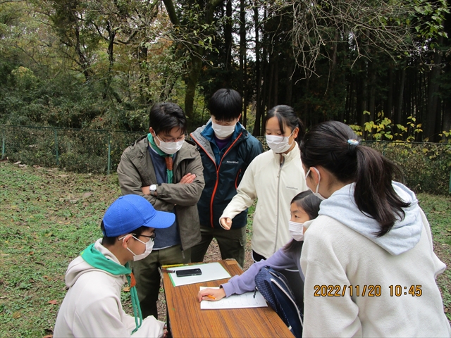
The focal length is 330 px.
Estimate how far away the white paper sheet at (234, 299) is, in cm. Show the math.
Edge pixels: (200, 303), (264, 299)
Physical size: about 35.7 cm
Size in pixels = sqrt((264 - 200)^2 + (303 - 299)^2) = 64 px
Depth = focal length * physical size / size in pixels = 330 * 35.7 / 64 = 184.1 cm
